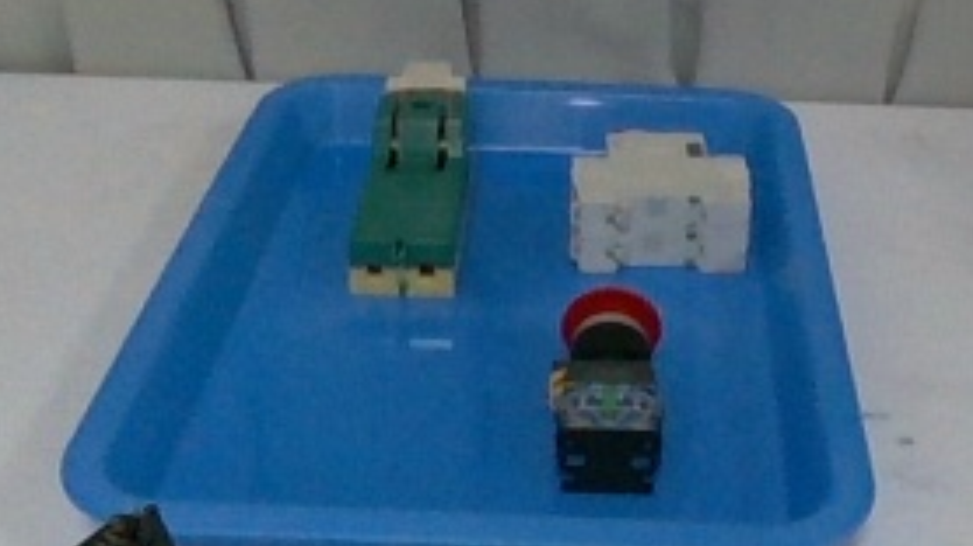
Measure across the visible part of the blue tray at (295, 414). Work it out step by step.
Physical size ≈ 26.3 cm
Opposite edges: (145, 304), (841, 337)
Size in the image = √((841 - 145)² + (337 - 304)²) = 697 px
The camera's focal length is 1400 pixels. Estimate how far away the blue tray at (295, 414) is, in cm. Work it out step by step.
Distance = focal length · physical size / size in the image = 1400 · 26.3 / 697 = 52.8 cm
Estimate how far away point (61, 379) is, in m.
0.542
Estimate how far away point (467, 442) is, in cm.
51.9
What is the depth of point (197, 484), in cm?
49.0
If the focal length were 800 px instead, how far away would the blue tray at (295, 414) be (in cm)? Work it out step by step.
Distance = focal length · physical size / size in the image = 800 · 26.3 / 697 = 30.2 cm
